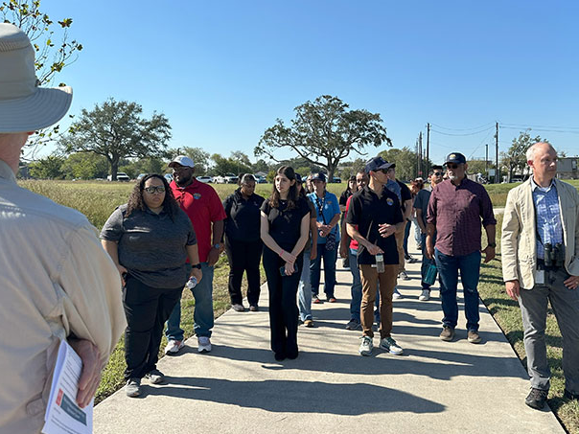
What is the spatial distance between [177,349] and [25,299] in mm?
4043

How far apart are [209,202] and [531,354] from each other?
3.79 m

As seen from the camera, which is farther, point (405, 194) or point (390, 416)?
point (405, 194)

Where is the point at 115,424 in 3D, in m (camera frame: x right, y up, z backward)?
(-1.33, -1.60, -3.55)

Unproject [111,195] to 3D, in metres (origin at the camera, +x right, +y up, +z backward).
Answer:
(-6.66, 0.80, -17.18)

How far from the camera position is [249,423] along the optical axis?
3.55 metres

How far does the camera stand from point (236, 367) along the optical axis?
469 centimetres

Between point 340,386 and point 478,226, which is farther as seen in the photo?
point 478,226

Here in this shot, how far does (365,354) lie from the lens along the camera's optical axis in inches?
192

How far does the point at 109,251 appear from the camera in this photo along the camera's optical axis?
4.14 meters

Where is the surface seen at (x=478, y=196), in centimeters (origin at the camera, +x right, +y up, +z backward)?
(232, 25, -540)

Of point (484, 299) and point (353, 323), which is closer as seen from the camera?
point (353, 323)

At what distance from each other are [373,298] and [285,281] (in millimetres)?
995

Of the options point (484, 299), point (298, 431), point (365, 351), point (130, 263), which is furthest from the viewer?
point (484, 299)

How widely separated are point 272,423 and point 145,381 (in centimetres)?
148

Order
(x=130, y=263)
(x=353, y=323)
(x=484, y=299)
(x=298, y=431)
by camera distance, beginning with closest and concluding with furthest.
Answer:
1. (x=298, y=431)
2. (x=130, y=263)
3. (x=353, y=323)
4. (x=484, y=299)

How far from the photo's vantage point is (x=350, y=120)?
178ft

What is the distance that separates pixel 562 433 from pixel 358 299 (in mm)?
2926

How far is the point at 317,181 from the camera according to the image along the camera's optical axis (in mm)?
7192

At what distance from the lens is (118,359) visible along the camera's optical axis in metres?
4.91

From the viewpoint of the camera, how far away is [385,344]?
197 inches

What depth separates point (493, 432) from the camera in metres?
3.31

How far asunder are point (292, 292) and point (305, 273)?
3.44 feet
